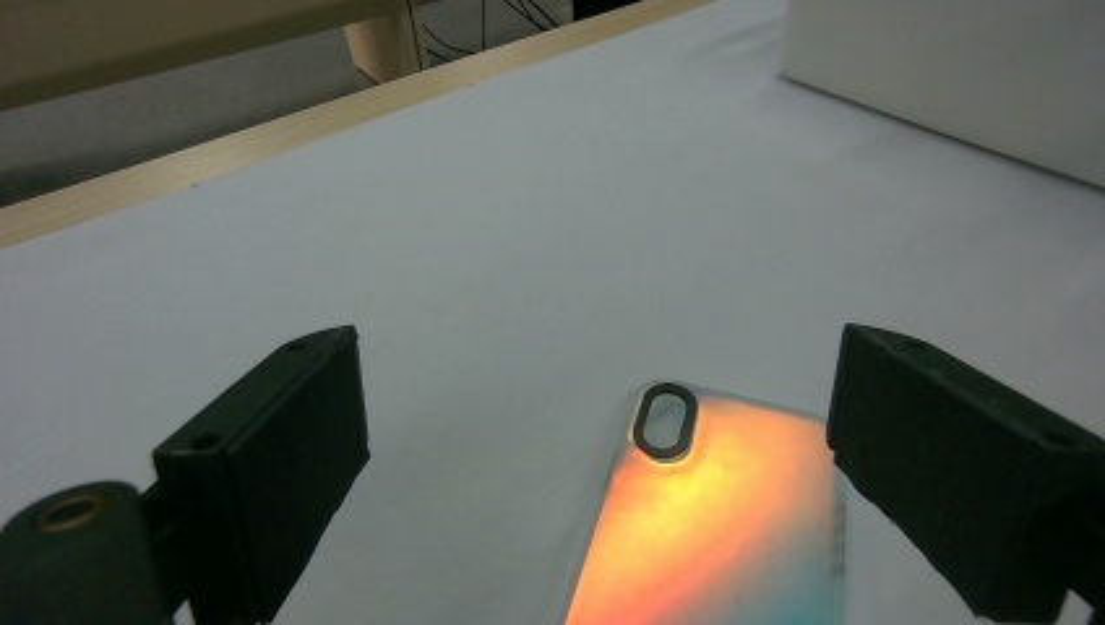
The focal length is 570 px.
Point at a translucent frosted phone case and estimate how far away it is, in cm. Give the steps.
Location: (715, 550)
Edge pixels: (603, 503), (837, 503)
Size in the image = 837 − 603 = 234 px
Physical size ≈ 7.9 cm
Depth = focal length × physical size / size in the image = 570 × 7.9 / 234 = 19.2 cm
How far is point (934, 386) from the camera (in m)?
0.078
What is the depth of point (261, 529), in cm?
6.7
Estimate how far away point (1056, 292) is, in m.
0.256
